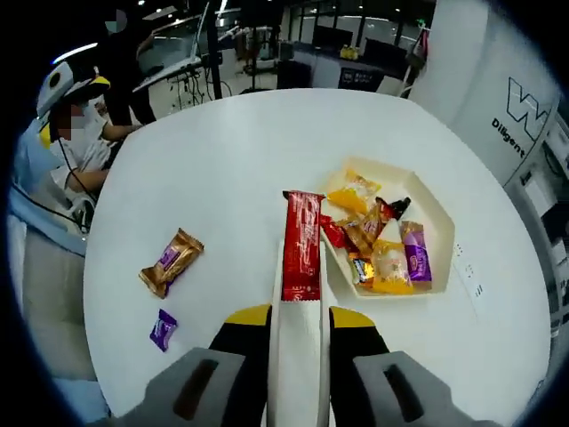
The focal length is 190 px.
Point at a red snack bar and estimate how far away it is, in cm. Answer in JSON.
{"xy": [300, 257], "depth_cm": 12.6}
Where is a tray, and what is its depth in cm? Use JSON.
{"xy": [400, 182], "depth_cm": 26.2}
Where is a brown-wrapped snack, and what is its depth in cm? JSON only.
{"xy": [184, 248], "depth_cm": 17.9}
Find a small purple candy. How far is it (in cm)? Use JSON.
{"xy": [164, 326], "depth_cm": 13.8}
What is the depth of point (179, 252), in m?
0.174
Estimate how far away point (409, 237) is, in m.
0.201
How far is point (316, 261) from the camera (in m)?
0.126
